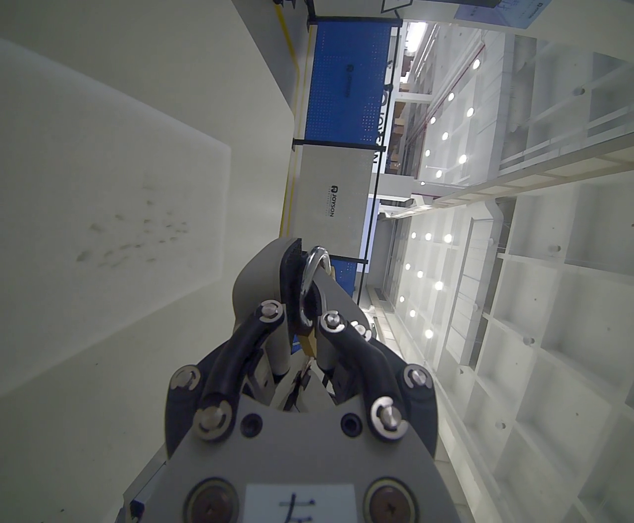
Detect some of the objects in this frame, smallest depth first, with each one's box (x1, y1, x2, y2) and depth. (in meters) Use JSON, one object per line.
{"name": "blue perforated panel", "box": [305, 21, 391, 144], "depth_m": 2.610}
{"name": "white partition panel", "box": [292, 145, 374, 258], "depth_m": 2.801}
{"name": "blue perforated panel", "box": [331, 260, 357, 297], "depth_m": 3.078}

